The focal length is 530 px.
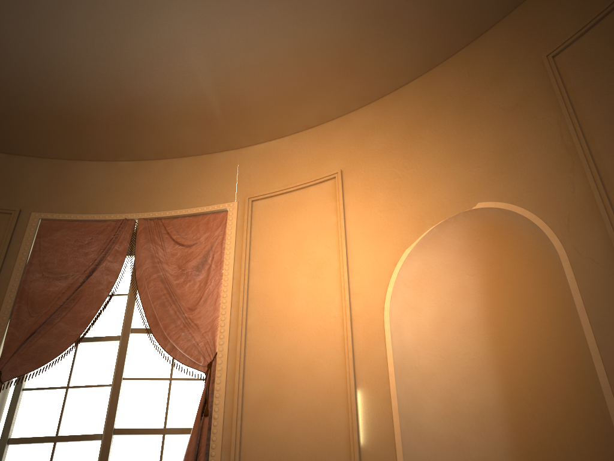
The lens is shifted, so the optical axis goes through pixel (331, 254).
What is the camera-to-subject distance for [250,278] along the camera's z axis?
3.30m

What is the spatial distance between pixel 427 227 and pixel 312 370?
0.99 meters

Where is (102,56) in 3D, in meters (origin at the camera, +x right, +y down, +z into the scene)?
(-1.38, -1.19, 3.21)

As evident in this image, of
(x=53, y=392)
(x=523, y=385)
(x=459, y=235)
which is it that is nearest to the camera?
(x=523, y=385)

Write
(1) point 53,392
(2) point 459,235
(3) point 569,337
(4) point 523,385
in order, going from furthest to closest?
(1) point 53,392
(2) point 459,235
(4) point 523,385
(3) point 569,337

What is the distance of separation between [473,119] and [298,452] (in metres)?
2.02

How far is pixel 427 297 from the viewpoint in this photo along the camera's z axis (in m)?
2.98

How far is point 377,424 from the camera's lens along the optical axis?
2551mm

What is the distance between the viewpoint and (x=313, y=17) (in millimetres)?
3040

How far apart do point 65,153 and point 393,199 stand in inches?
97.3

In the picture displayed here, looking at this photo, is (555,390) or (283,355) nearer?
(555,390)

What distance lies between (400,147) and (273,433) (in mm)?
1812

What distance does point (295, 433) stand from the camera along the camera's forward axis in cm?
271

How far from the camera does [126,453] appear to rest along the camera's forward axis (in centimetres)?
299

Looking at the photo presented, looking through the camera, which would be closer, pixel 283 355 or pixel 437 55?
pixel 283 355

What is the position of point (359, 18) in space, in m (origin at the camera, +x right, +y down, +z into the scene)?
(0.16, -1.36, 3.06)

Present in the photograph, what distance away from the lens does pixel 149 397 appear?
10.4 ft

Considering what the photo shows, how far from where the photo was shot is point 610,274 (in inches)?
83.8

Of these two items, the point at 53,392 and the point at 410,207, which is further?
the point at 53,392

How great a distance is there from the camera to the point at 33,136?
374cm

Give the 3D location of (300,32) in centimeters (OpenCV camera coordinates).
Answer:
(-18, -130, 312)

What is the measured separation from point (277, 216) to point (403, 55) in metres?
1.28

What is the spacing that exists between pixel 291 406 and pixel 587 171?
5.98ft
